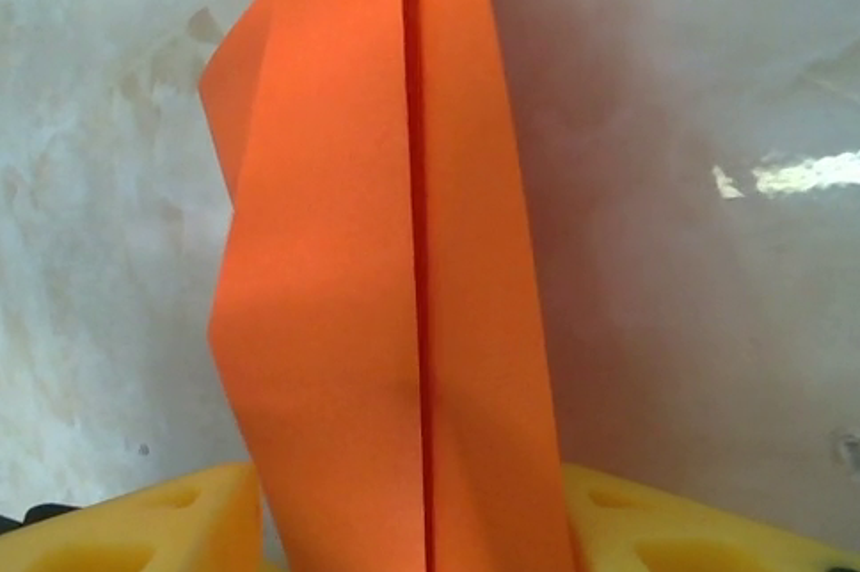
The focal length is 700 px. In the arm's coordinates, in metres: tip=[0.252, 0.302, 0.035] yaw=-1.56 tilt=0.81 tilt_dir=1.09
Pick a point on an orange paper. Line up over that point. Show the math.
Orange paper: at (377, 340)
Where the gripper would land: (396, 495)
Offset right in the image ≈ 0.011 m (measured parallel to the ground, though from here the point appears left of the landing spot)
Offset up in the image ≈ 0.027 m
Image right, in the arm's axes = (cos(yaw), sin(yaw)) = (cos(-1.56), sin(-1.56)) = (0.011, -1.000)
Image up, in the arm's axes = (-sin(yaw), cos(yaw)) = (1.000, 0.011)
Move = offset right × image right + offset up × image up = 0.011 × (0.011, -1.000) + 0.027 × (1.000, 0.011) = (0.027, -0.011) m
Goal = tip + move = (0.252, 0.302) + (0.027, -0.011) = (0.279, 0.291) m
Length of the move = √(0.027² + (-0.011)²) = 0.029 m
Lined up already (within 0.02 m)? 0.029 ≥ 0.02, so no
